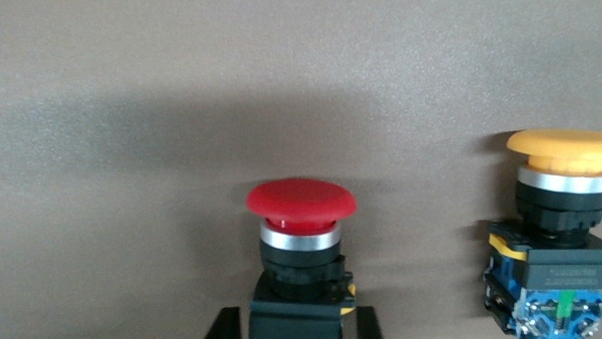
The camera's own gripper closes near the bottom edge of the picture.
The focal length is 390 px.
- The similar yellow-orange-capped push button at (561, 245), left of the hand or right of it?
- Right.
